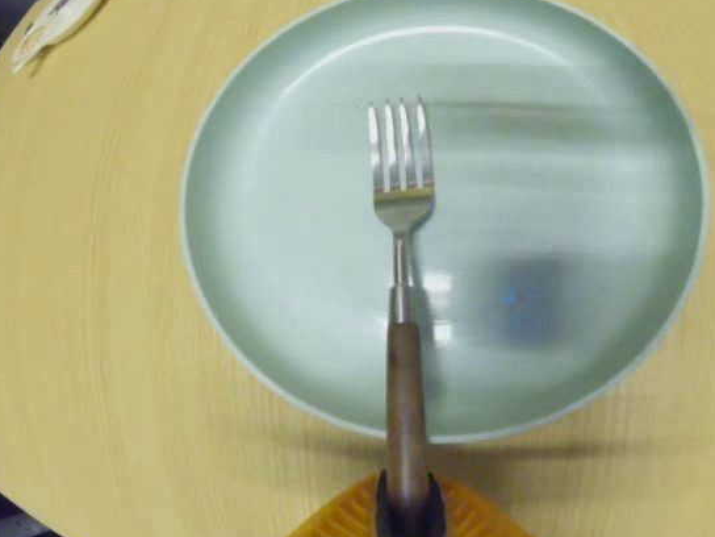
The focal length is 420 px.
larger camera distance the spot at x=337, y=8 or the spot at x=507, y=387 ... the spot at x=337, y=8
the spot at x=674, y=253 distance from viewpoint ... 0.12 m
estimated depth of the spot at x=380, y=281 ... 0.16 m
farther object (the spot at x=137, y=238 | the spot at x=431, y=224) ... the spot at x=137, y=238
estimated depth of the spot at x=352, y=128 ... 0.17 m
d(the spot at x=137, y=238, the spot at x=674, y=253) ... 0.24 m
